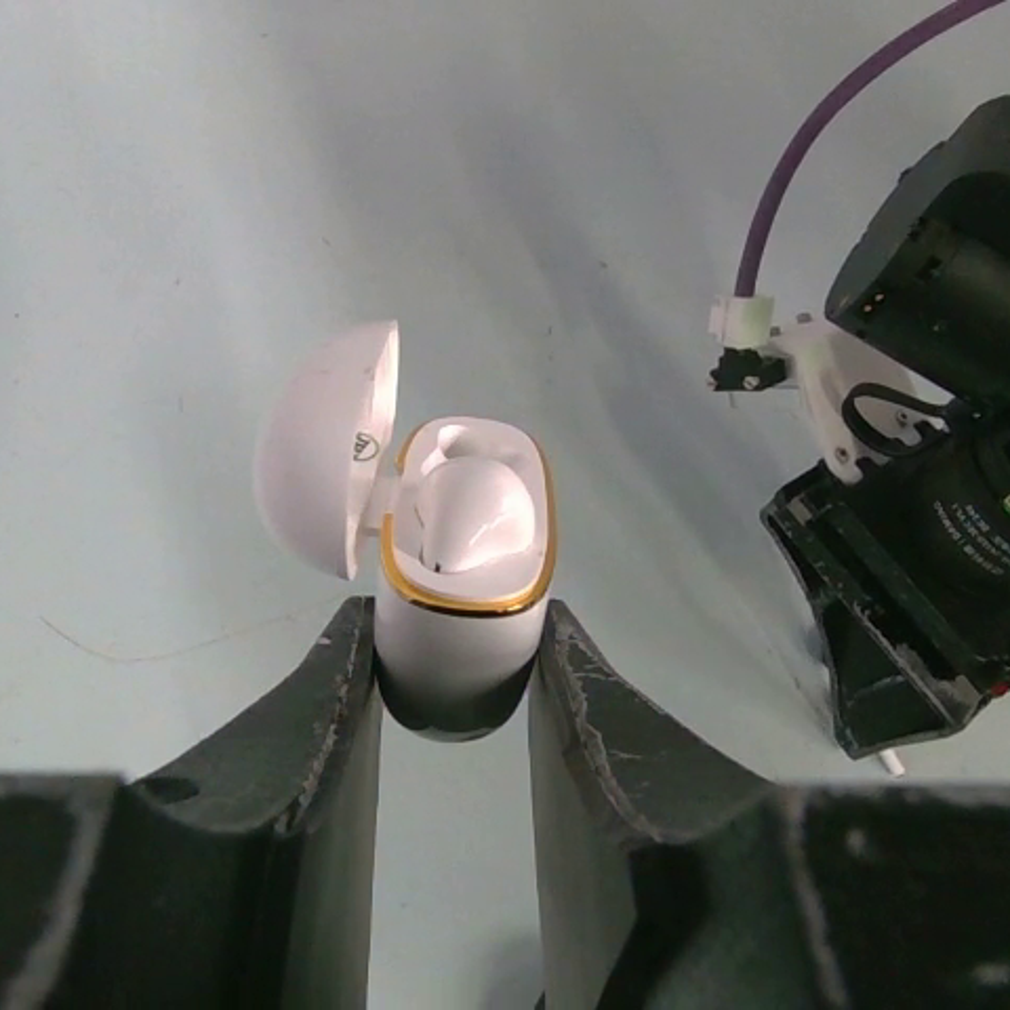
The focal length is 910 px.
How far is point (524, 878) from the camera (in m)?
0.335
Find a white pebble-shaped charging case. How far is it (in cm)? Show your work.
Pixel: (447, 499)
Edge pixels: (314, 354), (525, 669)
Apparent size = √((525 - 314)² + (669 - 354)²) = 379 px
True size ≈ 5.0 cm
Depth = focal length · true size / apparent size = 910 · 5.0 / 379 = 12.0 cm
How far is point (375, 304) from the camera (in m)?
0.444
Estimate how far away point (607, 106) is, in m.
0.544
